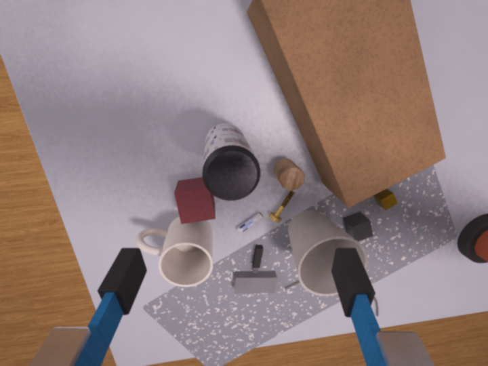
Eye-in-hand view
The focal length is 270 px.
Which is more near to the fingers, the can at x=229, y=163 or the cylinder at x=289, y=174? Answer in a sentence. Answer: Between the can at x=229, y=163 and the cylinder at x=289, y=174, my fingertips are closest to the can.
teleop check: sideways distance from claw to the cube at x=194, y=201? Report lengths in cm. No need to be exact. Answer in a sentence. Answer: The sideways correction needed to align the end effector with the cube at x=194, y=201 is 7 cm to the left.
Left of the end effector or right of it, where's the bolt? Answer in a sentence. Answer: To center on the bolt, the arm must translate right.
